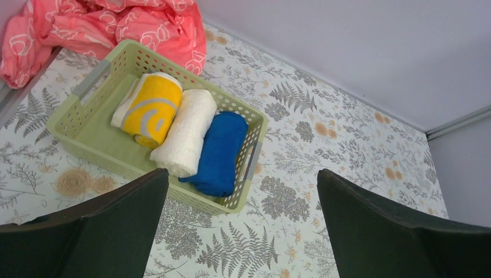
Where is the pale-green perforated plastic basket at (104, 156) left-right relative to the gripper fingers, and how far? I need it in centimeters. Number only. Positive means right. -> -19.3
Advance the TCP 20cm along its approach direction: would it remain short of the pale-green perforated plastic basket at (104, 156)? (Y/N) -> N
